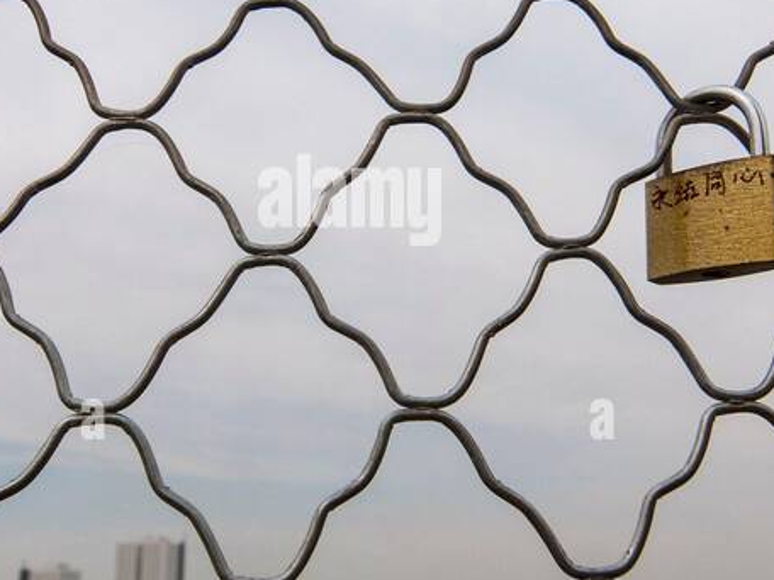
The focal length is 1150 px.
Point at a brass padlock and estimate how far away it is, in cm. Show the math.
Location: (717, 207)
Endpoints: (693, 278), (754, 102)
Span in the image = sqrt((754 - 693)**2 + (278 - 102)**2) = 186 px
Real span ~ 5.8 cm
Distance from the camera = focal length * real span / span in the image = 1150 * 5.8 / 186 = 35.9 cm
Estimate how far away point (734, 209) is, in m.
0.35
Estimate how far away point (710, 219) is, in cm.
35.6
